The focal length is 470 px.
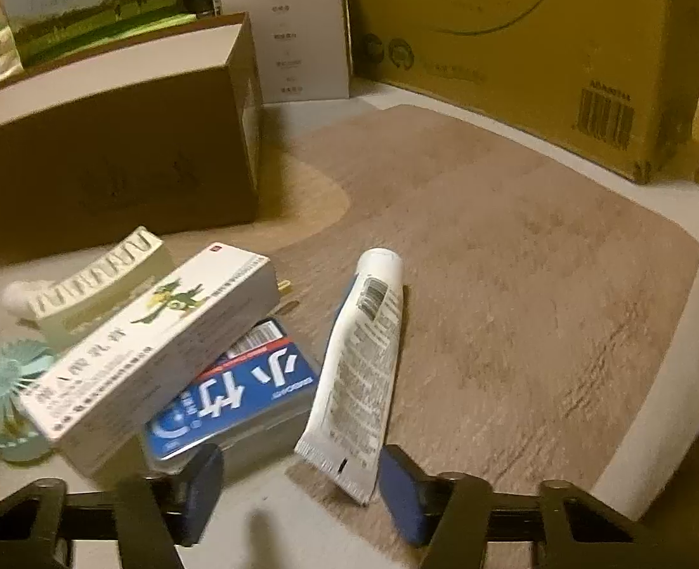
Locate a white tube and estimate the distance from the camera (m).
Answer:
[358, 371], 0.209 m

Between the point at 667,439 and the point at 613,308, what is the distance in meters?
0.09

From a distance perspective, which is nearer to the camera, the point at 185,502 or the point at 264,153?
the point at 185,502

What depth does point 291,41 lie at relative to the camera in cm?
48.4

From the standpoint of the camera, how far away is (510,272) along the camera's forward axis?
292 millimetres

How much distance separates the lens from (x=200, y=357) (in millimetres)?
195

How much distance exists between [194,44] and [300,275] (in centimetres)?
33.0

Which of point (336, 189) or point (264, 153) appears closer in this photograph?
point (336, 189)

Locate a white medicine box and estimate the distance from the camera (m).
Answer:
(155, 359), 0.175 m

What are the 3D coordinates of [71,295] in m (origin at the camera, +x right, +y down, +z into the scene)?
(-0.149, 0.003, 0.225)

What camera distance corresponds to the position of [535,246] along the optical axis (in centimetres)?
31.1

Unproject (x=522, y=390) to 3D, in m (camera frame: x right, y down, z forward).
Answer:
(0.087, 0.050, 0.222)

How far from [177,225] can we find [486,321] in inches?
8.82

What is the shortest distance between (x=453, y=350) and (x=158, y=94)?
232 mm

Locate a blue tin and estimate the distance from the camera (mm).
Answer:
(237, 403), 188 mm

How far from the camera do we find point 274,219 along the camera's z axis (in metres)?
0.34

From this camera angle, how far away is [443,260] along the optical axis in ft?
0.99

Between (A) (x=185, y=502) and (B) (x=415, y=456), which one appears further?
(B) (x=415, y=456)

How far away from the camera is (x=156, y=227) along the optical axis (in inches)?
12.95

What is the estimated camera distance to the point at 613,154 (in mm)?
389
